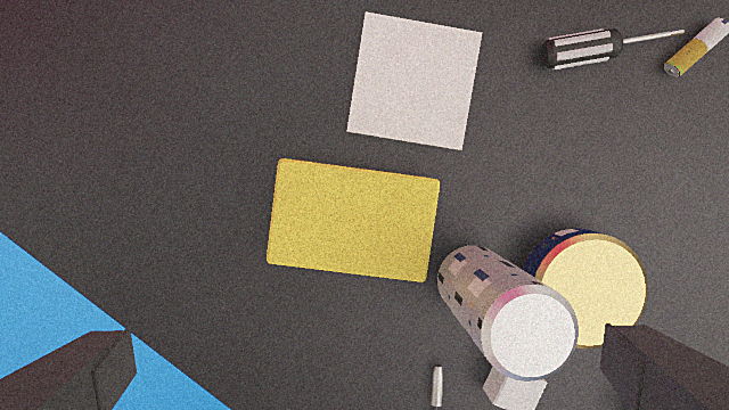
Between the can at (508, 313) and point (499, 132), the one closer to the camera is the can at (508, 313).
The picture puts the tile at (414, 81) at a depth of 39.9 centimeters.
Taking depth into account, the tile at (414, 81) and the plug at (436, 386) are 23.0 centimeters apart.
The battery at (697, 48) is at a depth of 40.0 centimeters.
The estimated distance from the screwdriver at (589, 47) to the can at (508, 313) is 21.4 centimeters.
